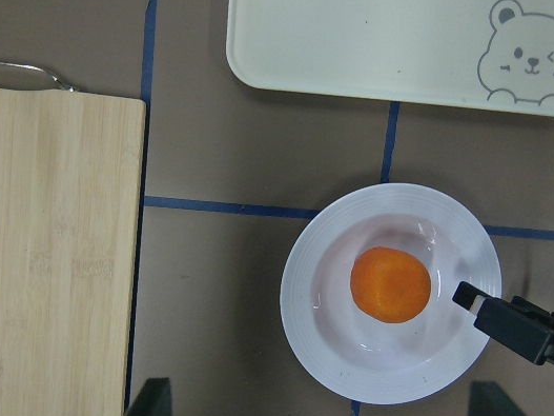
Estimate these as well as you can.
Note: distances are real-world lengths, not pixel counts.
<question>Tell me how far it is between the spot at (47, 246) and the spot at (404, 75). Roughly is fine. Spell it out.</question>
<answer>Thirty-eight centimetres.</answer>
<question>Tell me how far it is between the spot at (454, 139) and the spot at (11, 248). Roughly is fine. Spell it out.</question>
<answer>Forty-five centimetres.</answer>
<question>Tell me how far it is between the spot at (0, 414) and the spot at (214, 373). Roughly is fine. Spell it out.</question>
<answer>Twenty-one centimetres.</answer>
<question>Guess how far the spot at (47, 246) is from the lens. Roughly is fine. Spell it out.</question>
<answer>Forty-five centimetres.</answer>
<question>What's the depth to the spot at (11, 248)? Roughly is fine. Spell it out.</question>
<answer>Forty-five centimetres.</answer>
